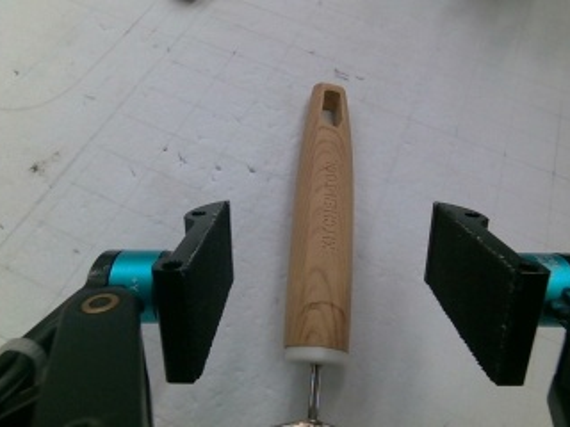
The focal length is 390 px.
Input: how far away is the pale wooden handle at <323, 221> from the camera in this shot
Answer in centimeters. Format: JSON
Output: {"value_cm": 14.2}
Input: What's the distance to the spot at <195, 347> from the camera position in centimeters? Format: JSON
Output: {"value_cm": 7.4}
Input: how far away is the spot at <40, 47> from the camera in this shot
Answer in centimeters. Format: JSON
Output: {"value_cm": 19.4}
Input: Quick one: the spot at <136, 292> nearer the lens than the spot at <339, 77>? Format: JSON
Output: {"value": true}
Input: What is the Euclidean distance between the pale wooden handle at <323, 221> and the spot at <339, 77> in centimeters? Format: JSON
Output: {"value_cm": 9.2}
Input: Distance of the spot at <89, 123> relative to the spot at <276, 349> in centimeters? Format: JSON
Output: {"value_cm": 13.0}
Input: How far is the spot at <276, 349> from me, looking through this camera in centimeters? Format: JSON
Output: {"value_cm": 13.4}
Input: Quick sanity check: the spot at <89, 123> more than 35 centimeters out from the camera? Format: JSON
Output: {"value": false}
